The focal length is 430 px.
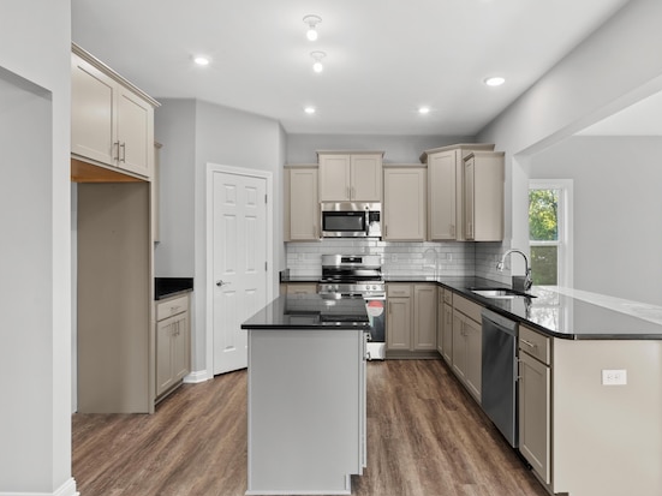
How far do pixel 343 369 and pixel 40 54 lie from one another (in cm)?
212

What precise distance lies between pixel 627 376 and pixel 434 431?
1.41 meters

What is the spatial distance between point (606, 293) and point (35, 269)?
18.2 feet

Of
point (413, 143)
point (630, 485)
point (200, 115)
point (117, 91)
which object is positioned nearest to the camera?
point (630, 485)

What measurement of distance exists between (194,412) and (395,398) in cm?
165

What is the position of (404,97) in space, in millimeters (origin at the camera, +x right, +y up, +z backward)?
(708, 1441, -4120)

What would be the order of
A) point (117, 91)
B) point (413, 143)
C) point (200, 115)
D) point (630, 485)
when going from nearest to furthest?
point (630, 485)
point (117, 91)
point (200, 115)
point (413, 143)

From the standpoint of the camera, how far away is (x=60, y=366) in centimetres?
226

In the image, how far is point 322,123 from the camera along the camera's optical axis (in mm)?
5049

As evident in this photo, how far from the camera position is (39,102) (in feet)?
7.18

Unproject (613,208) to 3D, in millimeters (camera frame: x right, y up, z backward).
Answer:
(3392, 476, -5040)

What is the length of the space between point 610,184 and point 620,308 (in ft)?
10.2

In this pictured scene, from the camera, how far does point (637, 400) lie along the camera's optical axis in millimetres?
1970

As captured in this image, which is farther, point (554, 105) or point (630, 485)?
point (554, 105)

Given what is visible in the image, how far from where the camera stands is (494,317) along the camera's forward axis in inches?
114

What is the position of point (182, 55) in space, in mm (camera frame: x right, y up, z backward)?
(-1105, 1433, -3278)

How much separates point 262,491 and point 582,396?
166 cm

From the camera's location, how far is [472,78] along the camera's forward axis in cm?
361

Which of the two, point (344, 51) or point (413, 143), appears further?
point (413, 143)

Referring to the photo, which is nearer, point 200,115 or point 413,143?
point 200,115

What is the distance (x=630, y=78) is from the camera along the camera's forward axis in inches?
92.8

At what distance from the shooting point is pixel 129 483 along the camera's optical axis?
2437 millimetres

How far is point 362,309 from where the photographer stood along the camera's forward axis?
271 centimetres
